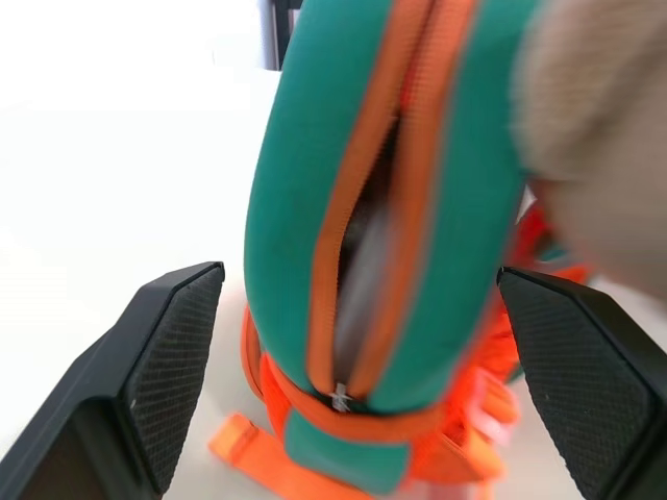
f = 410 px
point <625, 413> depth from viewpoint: 2.4 in
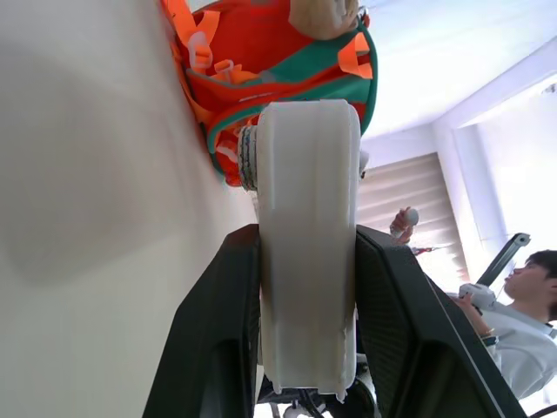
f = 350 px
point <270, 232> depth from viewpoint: 3.4 in
